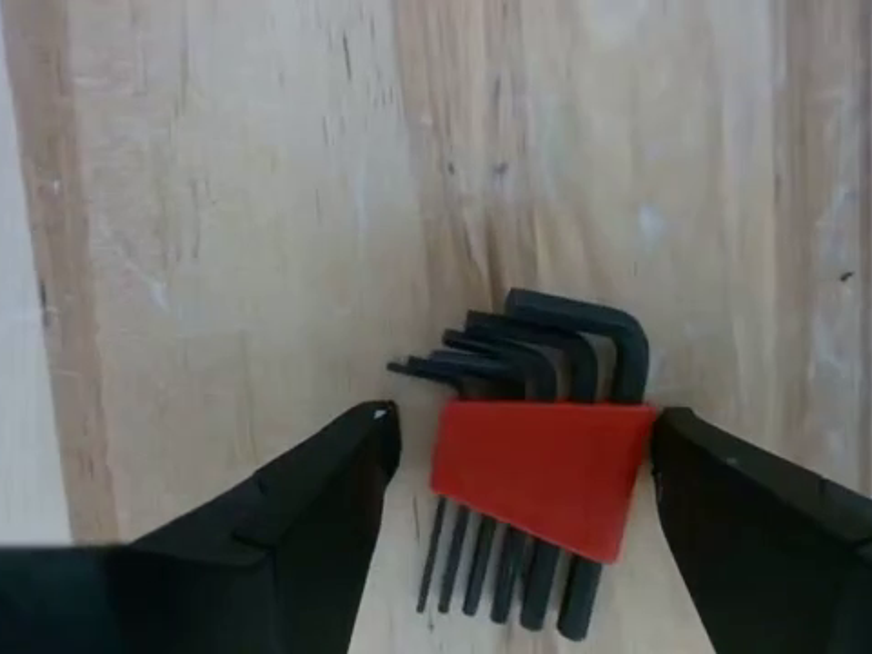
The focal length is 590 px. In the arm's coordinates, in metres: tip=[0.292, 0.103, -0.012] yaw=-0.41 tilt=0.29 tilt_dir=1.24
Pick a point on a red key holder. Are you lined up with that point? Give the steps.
Red key holder: at (536, 462)
Going straight down, the gripper lands at: (526, 435)
Gap right in the picture ≈ 0.001 m
Gap up in the picture ≈ -0.002 m
Picture right, in the arm's axes = (cos(yaw), sin(yaw)) = (cos(-0.41), sin(-0.41)) = (0.917, -0.399)
Picture up, in the arm's axes = (-sin(yaw), cos(yaw)) = (0.399, 0.917)
Move = gap right * picture right + gap up * picture up = 0.001 * (0.917, -0.399) + (-0.002) * (0.399, 0.917) = (0.000, -0.002) m
Target = tip + move = (0.292, 0.103) + (0.000, -0.002) = (0.292, 0.101) m
Length of the move = sqrt(0.000^2 + (-0.002)^2) = 0.002 m
Lined up (within 0.02 m)? 0.002 < 0.02, so yes
